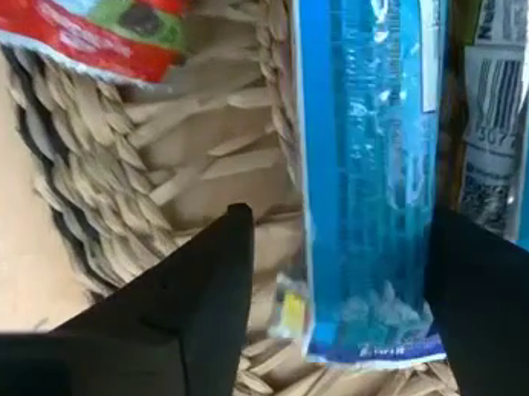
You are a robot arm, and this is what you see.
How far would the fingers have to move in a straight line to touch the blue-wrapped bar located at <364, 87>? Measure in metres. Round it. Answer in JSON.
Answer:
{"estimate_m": 0.04}
